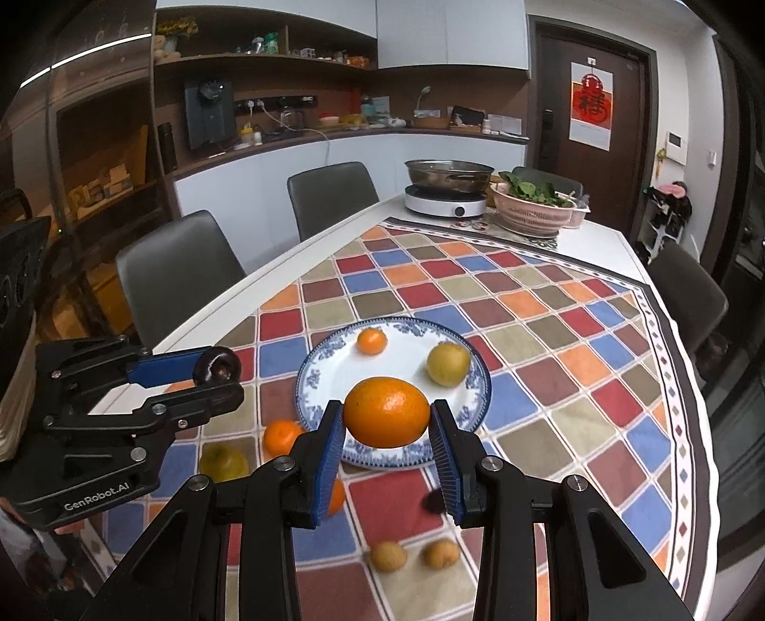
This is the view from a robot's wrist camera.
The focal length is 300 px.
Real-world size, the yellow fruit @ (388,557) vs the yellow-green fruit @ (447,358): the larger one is the yellow-green fruit.
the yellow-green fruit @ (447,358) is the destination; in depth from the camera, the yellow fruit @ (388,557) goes farther
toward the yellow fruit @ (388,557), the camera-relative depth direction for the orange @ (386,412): farther
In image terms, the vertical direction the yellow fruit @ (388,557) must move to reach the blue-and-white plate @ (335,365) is up.
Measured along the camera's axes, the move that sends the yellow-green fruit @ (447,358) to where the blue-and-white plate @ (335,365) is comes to 0.125 metres left, 0.013 metres down and 0.049 metres forward.
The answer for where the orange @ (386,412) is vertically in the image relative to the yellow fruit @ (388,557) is up.
